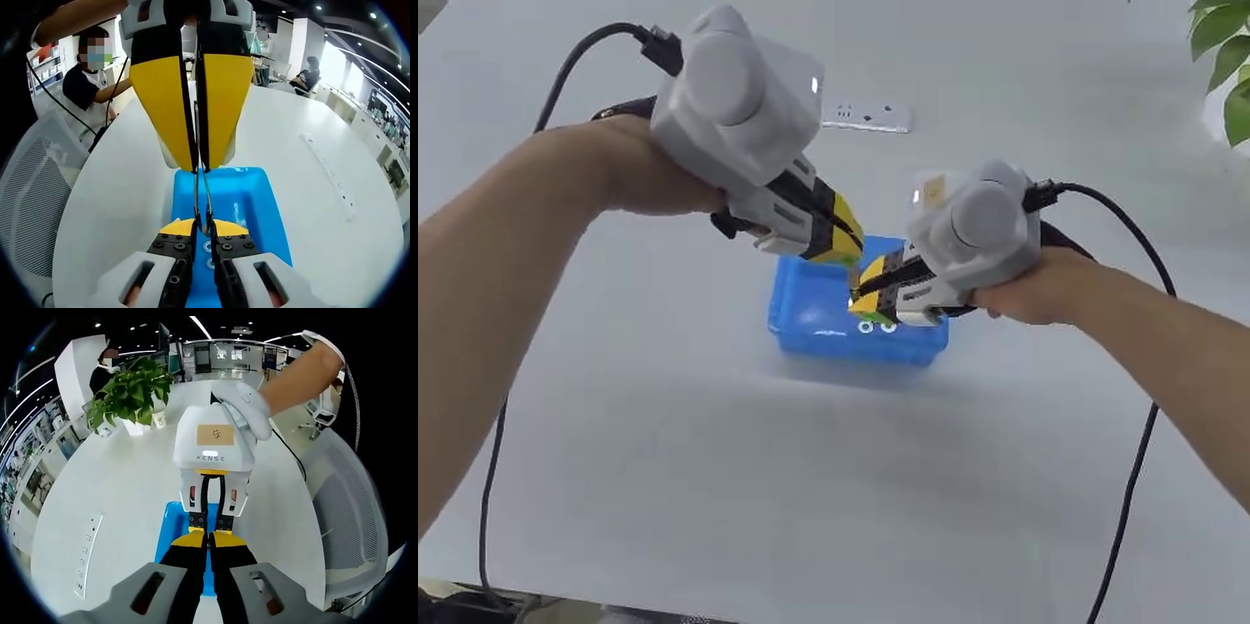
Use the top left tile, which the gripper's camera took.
<question>Which sits further from the lens, pixel (272, 168) or the blue container at (258, 207)?
A. pixel (272, 168)
B. the blue container at (258, 207)</question>
<answer>A.</answer>
<question>Which sits further from the lens, pixel (139, 155) or pixel (122, 132)?
A. pixel (139, 155)
B. pixel (122, 132)</question>
<answer>B.</answer>
<question>Which sits further from the lens, pixel (272, 230) or pixel (229, 153)?
A. pixel (272, 230)
B. pixel (229, 153)</question>
<answer>A.</answer>
<question>Which sits further from the lens, pixel (277, 165) or pixel (294, 125)?
A. pixel (294, 125)
B. pixel (277, 165)</question>
<answer>A.</answer>
<question>Find the real distance, not the image one, between pixel (229, 153) and the blue container at (258, 207).
A. 9.9 cm
B. 3.8 cm
C. 6.1 cm
D. 15.9 cm</question>
<answer>D.</answer>
